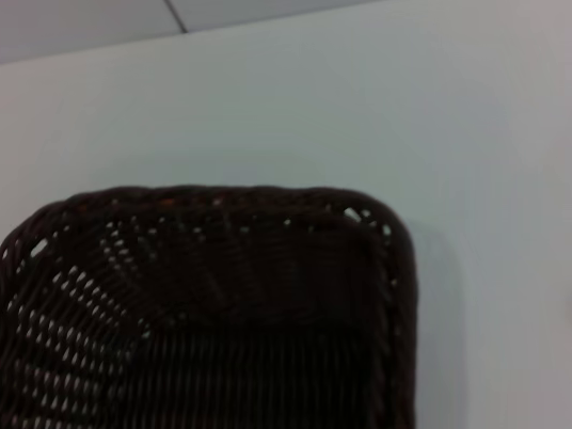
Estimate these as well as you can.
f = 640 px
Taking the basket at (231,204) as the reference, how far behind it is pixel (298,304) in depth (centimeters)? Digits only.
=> 6
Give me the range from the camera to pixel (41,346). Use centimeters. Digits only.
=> 34
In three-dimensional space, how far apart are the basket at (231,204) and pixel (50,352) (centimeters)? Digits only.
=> 13
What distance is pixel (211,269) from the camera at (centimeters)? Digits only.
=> 34
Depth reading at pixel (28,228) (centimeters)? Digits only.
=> 32
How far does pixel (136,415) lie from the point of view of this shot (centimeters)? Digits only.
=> 36
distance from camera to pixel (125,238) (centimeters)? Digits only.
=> 33
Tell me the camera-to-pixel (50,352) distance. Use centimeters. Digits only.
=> 34
